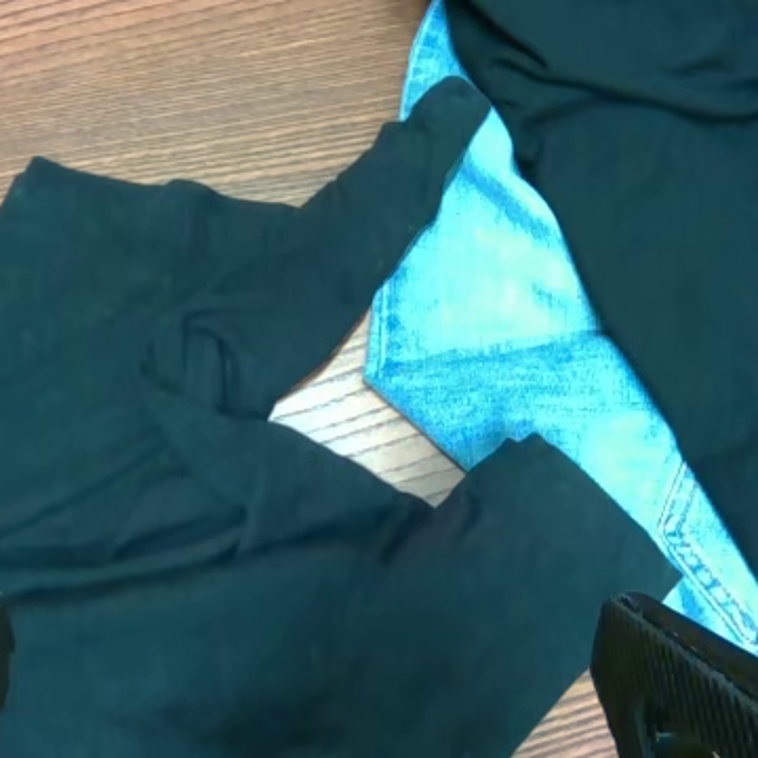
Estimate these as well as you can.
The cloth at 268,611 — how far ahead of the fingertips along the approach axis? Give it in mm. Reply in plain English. The approach depth from the fingertips to the cloth at 268,611 is about 168 mm.
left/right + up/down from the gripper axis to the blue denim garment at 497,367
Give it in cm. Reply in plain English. To line the gripper up with the blue denim garment at 497,367 in its own frame, it should move 9.5 cm to the right and 6.4 cm down.
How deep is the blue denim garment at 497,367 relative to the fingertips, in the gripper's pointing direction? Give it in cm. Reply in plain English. The approach depth from the fingertips to the blue denim garment at 497,367 is about 23.6 cm.
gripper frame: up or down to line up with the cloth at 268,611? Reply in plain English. For pointing at the cloth at 268,611, the required vertical shift in the gripper's own frame is down.
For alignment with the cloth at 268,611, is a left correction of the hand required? Yes
